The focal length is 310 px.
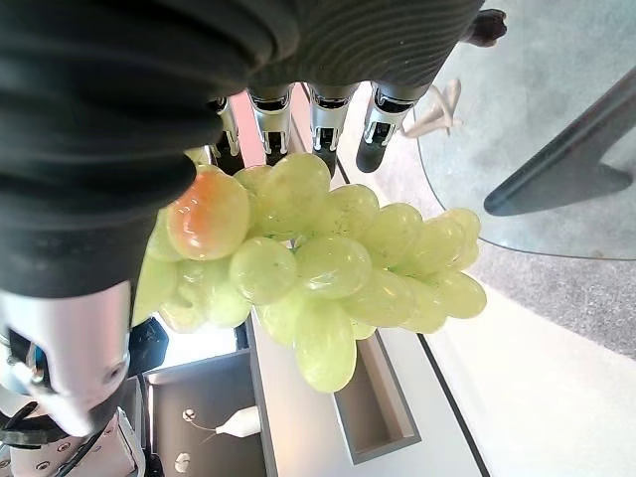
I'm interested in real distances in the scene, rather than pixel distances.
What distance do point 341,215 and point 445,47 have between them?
0.054 metres

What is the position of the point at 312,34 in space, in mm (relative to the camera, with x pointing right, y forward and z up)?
(2, 69, 49)

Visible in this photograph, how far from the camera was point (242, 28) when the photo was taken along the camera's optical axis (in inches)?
2.10

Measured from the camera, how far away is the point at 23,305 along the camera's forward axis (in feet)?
0.164

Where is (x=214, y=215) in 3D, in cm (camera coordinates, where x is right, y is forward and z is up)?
(-2.7, 9.6, 1.2)

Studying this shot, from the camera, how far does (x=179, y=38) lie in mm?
47

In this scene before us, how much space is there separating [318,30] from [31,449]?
0.237 meters

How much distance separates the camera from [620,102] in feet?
1.373

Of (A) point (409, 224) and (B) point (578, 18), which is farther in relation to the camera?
(B) point (578, 18)

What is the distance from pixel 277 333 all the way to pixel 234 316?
0.058 ft

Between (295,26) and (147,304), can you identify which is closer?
(295,26)

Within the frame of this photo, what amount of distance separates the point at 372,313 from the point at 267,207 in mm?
53

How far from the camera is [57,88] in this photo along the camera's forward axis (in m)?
0.035

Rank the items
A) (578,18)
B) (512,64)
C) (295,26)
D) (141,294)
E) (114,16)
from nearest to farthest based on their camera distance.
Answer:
(114,16)
(295,26)
(141,294)
(578,18)
(512,64)

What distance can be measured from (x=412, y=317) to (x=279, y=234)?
60mm

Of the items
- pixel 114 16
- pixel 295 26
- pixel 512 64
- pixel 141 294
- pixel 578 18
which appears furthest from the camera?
pixel 512 64

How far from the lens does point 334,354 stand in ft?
0.367

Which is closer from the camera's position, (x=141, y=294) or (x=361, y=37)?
(x=361, y=37)

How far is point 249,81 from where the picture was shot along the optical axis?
0.240 feet

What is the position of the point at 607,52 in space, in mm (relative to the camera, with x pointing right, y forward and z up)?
(457, 457, 306)

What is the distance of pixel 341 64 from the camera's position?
81 millimetres

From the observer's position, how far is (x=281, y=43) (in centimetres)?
6.3

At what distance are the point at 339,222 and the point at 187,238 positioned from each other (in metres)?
0.051
